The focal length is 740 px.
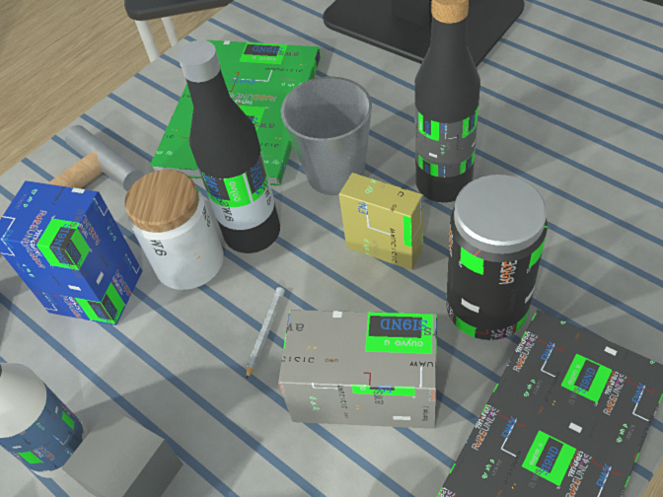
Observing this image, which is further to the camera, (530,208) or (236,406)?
(236,406)

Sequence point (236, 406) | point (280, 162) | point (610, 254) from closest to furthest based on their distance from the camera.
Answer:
point (236, 406)
point (610, 254)
point (280, 162)

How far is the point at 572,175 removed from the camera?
0.77 m

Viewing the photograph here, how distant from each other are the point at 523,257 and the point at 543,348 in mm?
81

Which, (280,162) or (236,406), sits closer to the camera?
(236,406)

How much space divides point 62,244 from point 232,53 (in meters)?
0.39

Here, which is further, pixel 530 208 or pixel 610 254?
pixel 610 254

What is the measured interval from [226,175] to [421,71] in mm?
197

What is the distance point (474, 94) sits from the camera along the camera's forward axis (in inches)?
25.93

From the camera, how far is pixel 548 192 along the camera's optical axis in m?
0.76

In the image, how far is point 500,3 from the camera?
932 millimetres

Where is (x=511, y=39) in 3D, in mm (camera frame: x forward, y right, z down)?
(905, 222, -257)

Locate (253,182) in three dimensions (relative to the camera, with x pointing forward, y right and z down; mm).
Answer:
(678, -71, -60)

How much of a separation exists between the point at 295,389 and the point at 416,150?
0.28m

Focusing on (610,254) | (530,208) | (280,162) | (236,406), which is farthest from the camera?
(280,162)

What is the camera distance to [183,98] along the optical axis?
0.88 metres

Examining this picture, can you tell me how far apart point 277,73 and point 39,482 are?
51.4 cm

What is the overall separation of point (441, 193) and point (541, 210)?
0.20 meters

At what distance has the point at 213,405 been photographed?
659 millimetres

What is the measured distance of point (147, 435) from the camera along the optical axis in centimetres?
58.8

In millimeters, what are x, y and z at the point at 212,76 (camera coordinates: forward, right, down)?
(590, -94, -136)

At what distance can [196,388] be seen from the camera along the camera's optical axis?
26.43 inches

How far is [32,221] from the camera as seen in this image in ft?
2.10
